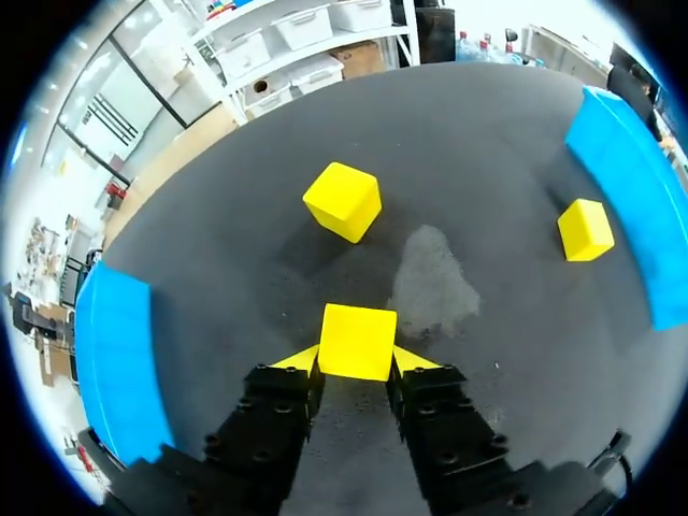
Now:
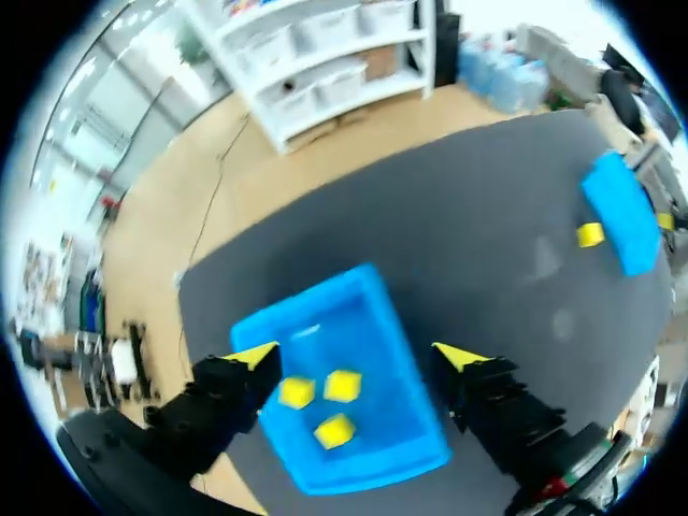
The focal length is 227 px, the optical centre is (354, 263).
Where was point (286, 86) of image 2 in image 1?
[261, 86]
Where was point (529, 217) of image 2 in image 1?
[401, 185]
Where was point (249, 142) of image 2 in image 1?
hidden
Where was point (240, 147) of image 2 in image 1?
hidden
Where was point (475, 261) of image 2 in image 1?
[240, 273]
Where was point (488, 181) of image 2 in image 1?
[329, 134]
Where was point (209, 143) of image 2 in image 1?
[202, 143]
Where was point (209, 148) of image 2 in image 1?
[201, 148]
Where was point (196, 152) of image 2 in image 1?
[190, 150]
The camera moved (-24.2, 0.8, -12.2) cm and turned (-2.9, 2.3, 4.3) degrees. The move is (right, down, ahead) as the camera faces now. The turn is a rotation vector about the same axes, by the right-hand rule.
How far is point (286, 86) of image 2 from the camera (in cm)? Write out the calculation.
Match in image 1: (261, 86)
Lens distortion: too large to triangulate
Depth by eye ≈ 91.4 cm
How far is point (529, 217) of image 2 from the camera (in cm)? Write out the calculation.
Match in image 1: (401, 185)
Lens distortion: too large to triangulate
Depth by eye ≈ 26.2 cm
